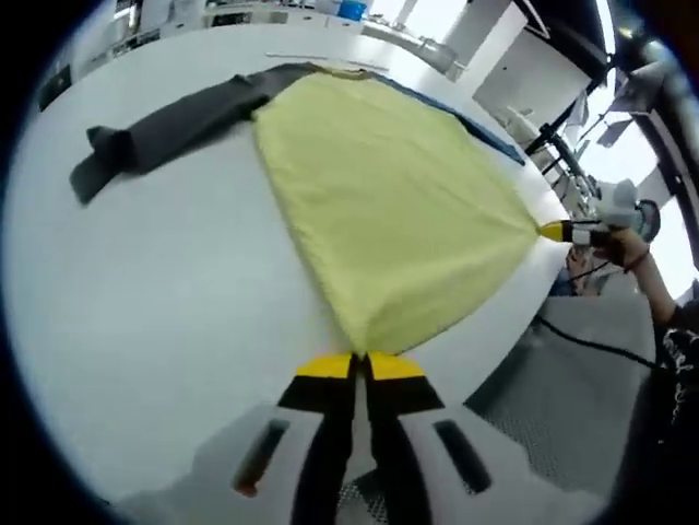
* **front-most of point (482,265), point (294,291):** point (294,291)
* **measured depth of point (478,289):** 18.3 centimetres
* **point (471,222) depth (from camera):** 22.3 centimetres
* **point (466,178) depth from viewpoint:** 26.6 centimetres
